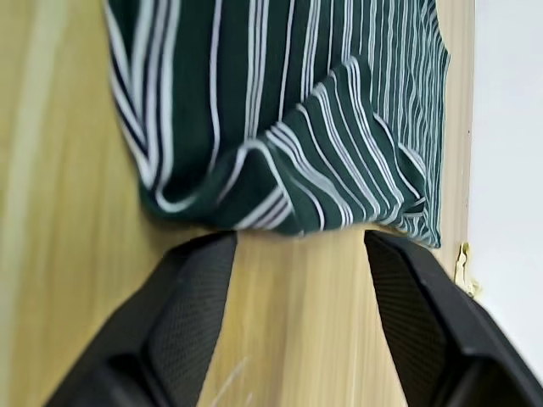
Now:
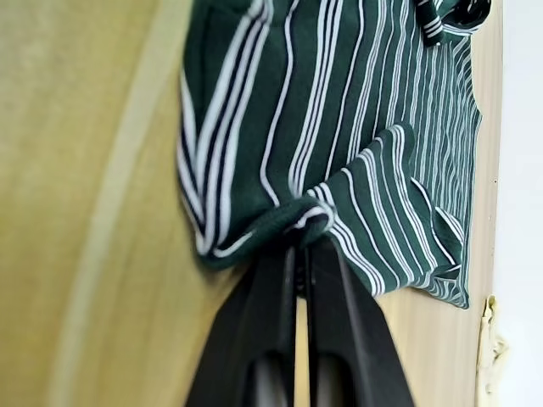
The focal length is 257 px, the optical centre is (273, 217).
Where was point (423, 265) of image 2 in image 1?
[390, 199]
